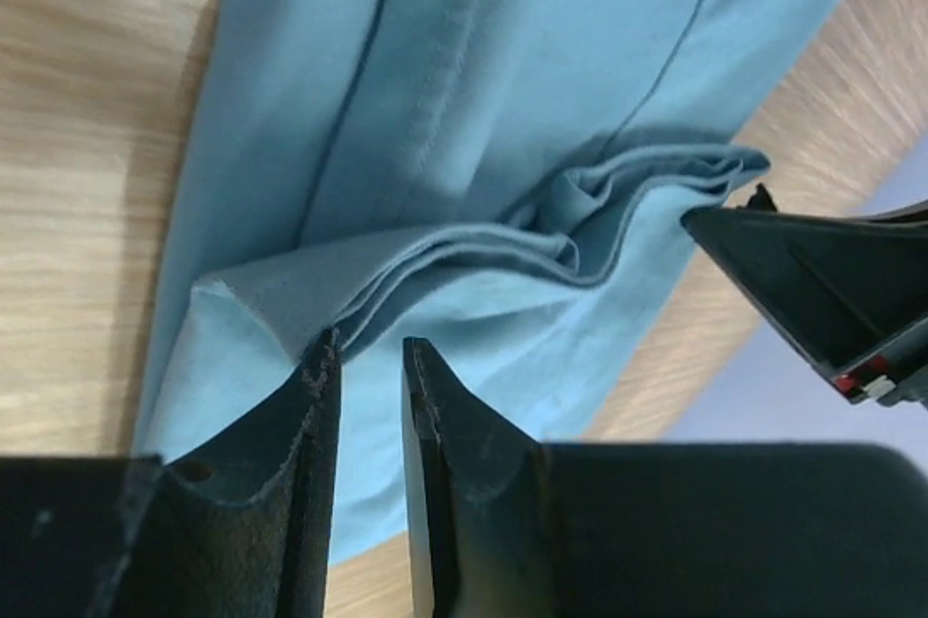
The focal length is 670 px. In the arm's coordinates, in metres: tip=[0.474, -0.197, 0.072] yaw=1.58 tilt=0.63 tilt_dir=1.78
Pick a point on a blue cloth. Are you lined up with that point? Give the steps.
Blue cloth: at (492, 61)
Going straight down, the gripper lands at: (311, 273)
Offset right in the image ≈ 0.049 m
Offset up in the image ≈ 0.045 m
Image right, in the arm's axes = (cos(yaw), sin(yaw)) = (cos(1.58), sin(1.58)) = (-0.009, 1.000)
Image up, in the arm's axes = (-sin(yaw), cos(yaw)) = (-1.000, -0.009)
Move = offset right · image right + offset up · image up = 0.049 · (-0.009, 1.000) + 0.045 · (-1.000, -0.009) = (-0.045, 0.049) m
New position = tip + move = (0.474, -0.197) + (-0.045, 0.049) = (0.429, -0.148) m
Length of the move = √((-0.045)² + 0.049²) = 0.067 m
Lined up (within 0.02 m)? 0.067 ≥ 0.02, so no
